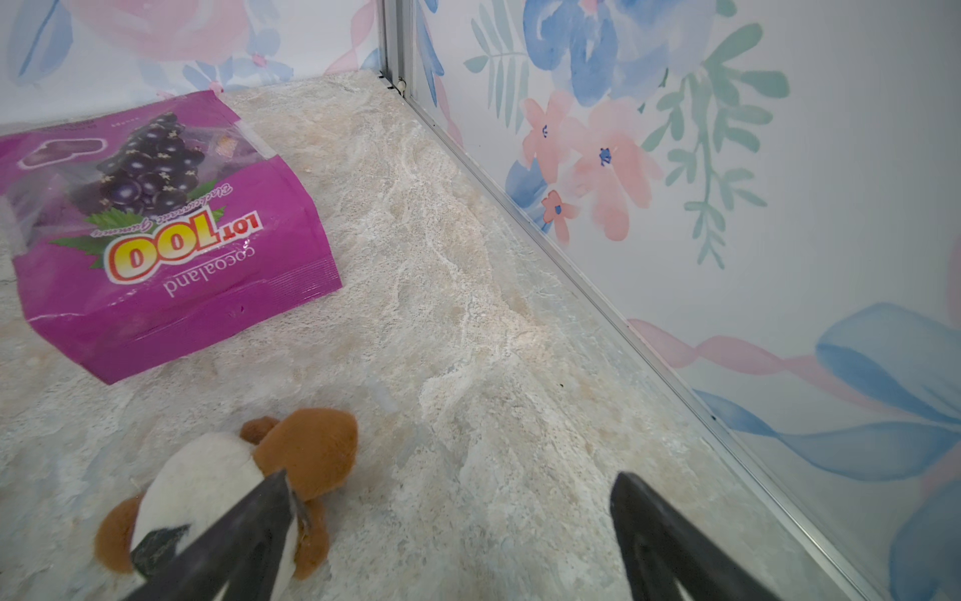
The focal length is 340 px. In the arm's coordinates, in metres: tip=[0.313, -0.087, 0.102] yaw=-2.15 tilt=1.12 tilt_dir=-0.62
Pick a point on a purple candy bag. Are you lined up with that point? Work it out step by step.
Purple candy bag: at (168, 239)
Going straight down, the gripper lands at: (444, 531)
Gap right in the picture ≈ -0.154 m
Gap up in the picture ≈ 0.112 m
Picture right, in the arm's axes = (cos(yaw), sin(yaw)) = (cos(-2.15), sin(-2.15)) = (-0.547, -0.837)
Picture up, in the arm's axes = (-sin(yaw), cos(yaw)) = (0.837, -0.547)
Move = gap right × picture right + gap up × picture up = -0.154 × (-0.547, -0.837) + 0.112 × (0.837, -0.547) = (0.178, 0.068) m
Target = tip + move = (0.313, -0.087) + (0.178, 0.068) = (0.491, -0.019) m
Length of the move = √(0.178² + 0.068²) = 0.191 m
Lined up (within 0.02 m)? 0.191 ≥ 0.02, so no
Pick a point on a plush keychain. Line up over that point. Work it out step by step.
Plush keychain: at (215, 470)
Going straight down, the gripper lands at: (444, 531)
Gap right in the picture ≈ -0.102 m
Gap up in the picture ≈ 0.016 m
Picture right, in the arm's axes = (cos(yaw), sin(yaw)) = (cos(-2.15), sin(-2.15)) = (-0.547, -0.837)
Picture up, in the arm's axes = (-sin(yaw), cos(yaw)) = (0.837, -0.547)
Move = gap right × picture right + gap up × picture up = -0.102 × (-0.547, -0.837) + 0.016 × (0.837, -0.547) = (0.069, 0.077) m
Target = tip + move = (0.313, -0.087) + (0.069, 0.077) = (0.382, -0.010) m
Length of the move = √(0.069² + 0.077²) = 0.103 m
Lined up before the move (within 0.02 m)? 0.103 ≥ 0.02, so no
